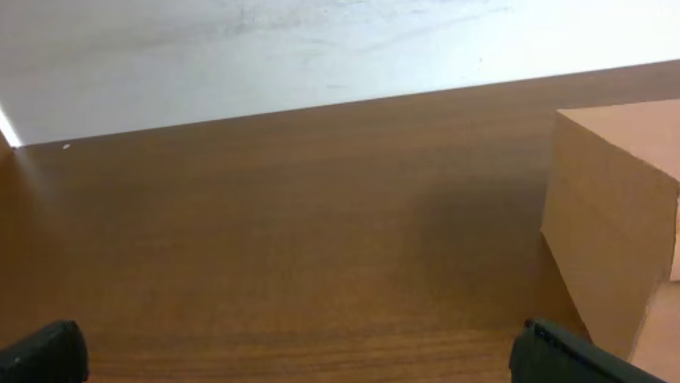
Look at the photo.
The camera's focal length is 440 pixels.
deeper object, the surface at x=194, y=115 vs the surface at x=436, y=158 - The surface at x=194, y=115.
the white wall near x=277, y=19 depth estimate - 557 millimeters.
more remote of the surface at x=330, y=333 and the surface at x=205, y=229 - The surface at x=205, y=229.
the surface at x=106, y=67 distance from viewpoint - 592 millimeters.
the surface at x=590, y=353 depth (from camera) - 78 millimeters.
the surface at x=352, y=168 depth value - 469 millimeters.
